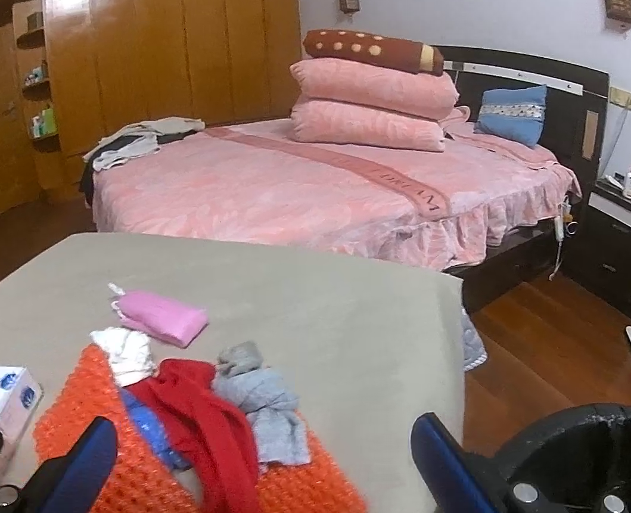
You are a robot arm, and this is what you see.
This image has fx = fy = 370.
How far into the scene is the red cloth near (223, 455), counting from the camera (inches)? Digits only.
5.7
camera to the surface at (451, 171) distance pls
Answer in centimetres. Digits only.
110.9
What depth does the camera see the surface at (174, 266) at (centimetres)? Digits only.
41.4
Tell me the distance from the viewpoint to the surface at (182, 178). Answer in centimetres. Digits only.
95.4
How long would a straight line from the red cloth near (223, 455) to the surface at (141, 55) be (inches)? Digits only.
129.3
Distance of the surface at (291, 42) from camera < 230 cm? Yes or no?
No.
